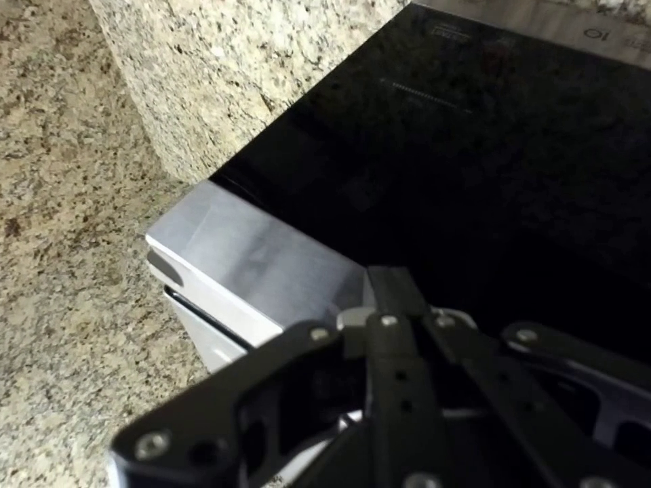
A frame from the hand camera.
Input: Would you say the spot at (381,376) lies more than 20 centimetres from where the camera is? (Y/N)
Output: N
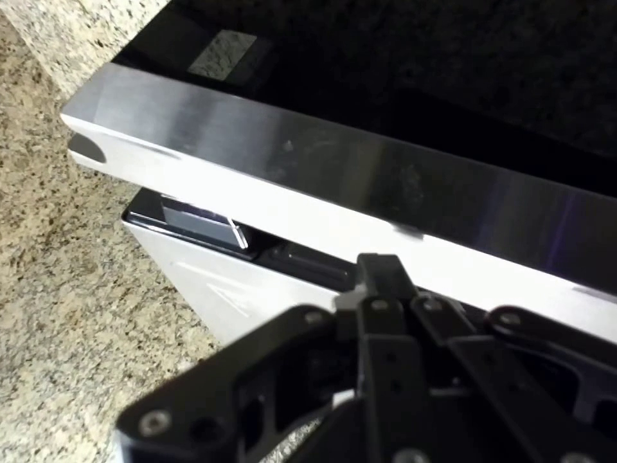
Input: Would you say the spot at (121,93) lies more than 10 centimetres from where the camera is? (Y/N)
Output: Y
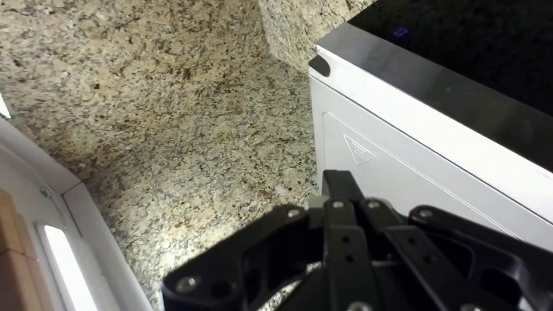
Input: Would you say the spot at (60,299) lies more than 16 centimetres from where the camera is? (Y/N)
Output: Y
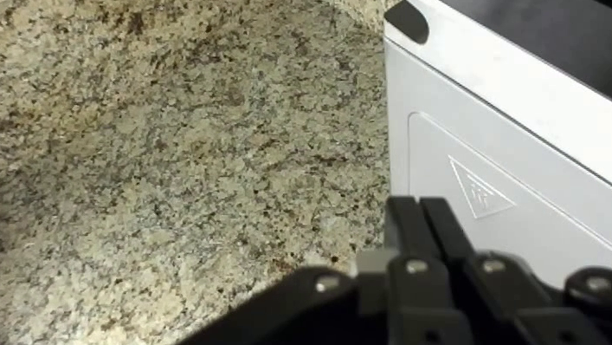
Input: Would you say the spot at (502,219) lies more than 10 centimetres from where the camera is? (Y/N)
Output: Y
